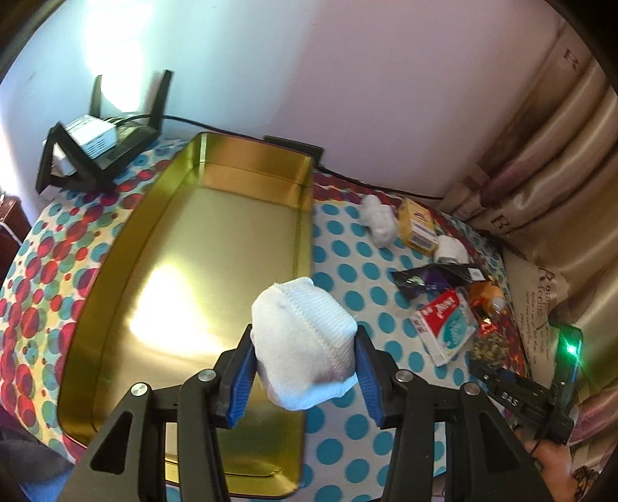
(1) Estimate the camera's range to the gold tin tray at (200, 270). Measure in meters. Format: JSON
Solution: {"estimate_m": 0.200}
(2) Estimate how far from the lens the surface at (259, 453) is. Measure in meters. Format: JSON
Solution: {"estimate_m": 0.131}
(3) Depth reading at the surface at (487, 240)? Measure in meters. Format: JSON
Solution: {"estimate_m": 0.466}
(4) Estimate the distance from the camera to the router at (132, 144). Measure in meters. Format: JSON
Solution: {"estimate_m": 0.228}
